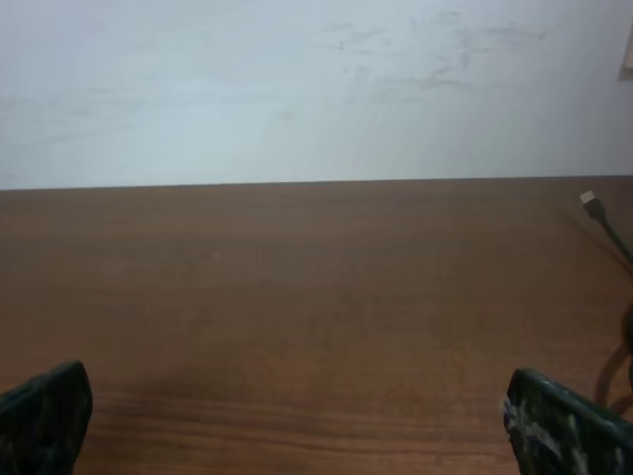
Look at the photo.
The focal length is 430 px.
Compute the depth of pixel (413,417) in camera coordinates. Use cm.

Maybe 28 cm.

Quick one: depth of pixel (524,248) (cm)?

Pixel (524,248) sits about 45 cm away.

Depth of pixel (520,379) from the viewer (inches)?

4 in, roughly.

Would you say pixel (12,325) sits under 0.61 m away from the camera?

Yep

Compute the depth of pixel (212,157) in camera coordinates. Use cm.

That's 63 cm.

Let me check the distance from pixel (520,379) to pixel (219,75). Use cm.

Close to 56 cm.

